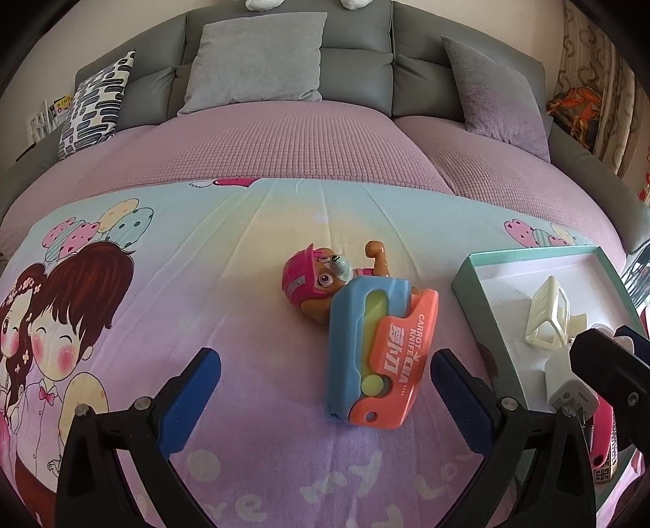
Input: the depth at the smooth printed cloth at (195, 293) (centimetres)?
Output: It's 15.1 centimetres away.
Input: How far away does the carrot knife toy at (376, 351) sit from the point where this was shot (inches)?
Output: The camera is 4.1 inches from the carrot knife toy at (376, 351).
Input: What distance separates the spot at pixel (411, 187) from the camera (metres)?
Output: 0.311 metres from the camera.
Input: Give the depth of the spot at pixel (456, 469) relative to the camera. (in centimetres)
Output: Looks like 9.0 centimetres.
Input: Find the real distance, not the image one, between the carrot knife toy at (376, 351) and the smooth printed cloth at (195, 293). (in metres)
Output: Straight line: 0.120 metres.
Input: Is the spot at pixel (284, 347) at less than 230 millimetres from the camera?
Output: Yes
